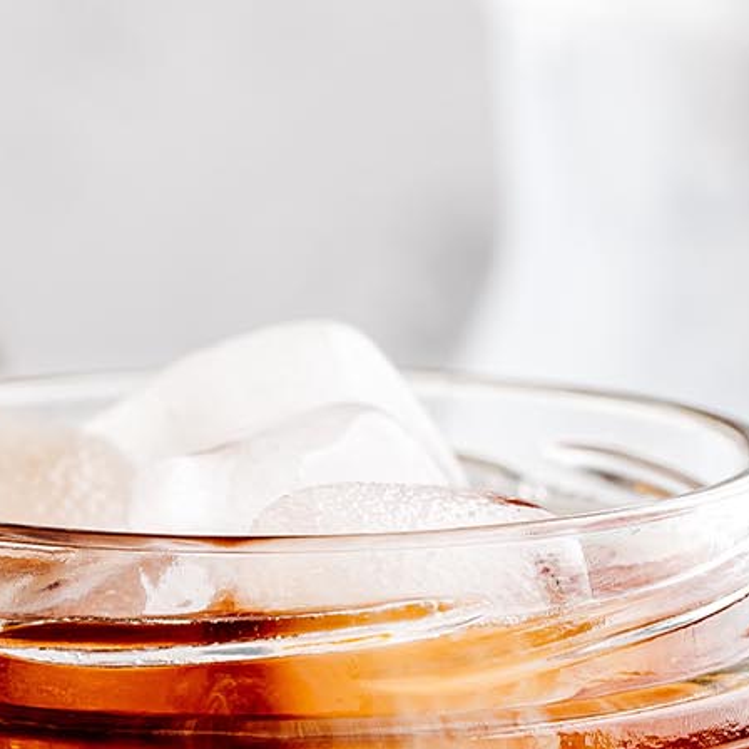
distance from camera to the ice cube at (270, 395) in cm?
47.0 centimetres
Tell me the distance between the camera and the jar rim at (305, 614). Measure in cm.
43.8 centimetres
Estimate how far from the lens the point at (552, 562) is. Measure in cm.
44.4 centimetres
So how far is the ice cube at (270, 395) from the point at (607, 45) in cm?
19.6 centimetres
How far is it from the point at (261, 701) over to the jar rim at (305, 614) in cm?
0.7 centimetres
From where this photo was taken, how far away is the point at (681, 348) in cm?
65.7 centimetres
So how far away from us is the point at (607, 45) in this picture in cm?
65.4 centimetres
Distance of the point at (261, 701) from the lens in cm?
43.8 centimetres
